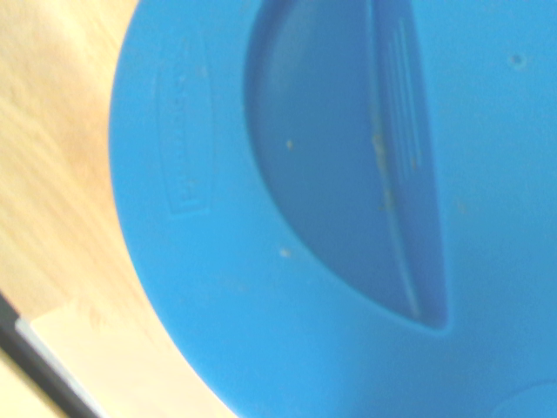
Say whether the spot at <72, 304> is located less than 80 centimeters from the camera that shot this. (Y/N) Y
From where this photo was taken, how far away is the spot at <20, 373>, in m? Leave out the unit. 0.436
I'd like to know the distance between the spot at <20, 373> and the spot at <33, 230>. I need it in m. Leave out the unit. 0.131
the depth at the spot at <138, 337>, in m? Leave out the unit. 0.431
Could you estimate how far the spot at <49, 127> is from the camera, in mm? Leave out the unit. 364
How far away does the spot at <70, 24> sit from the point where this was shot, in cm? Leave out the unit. 34.3
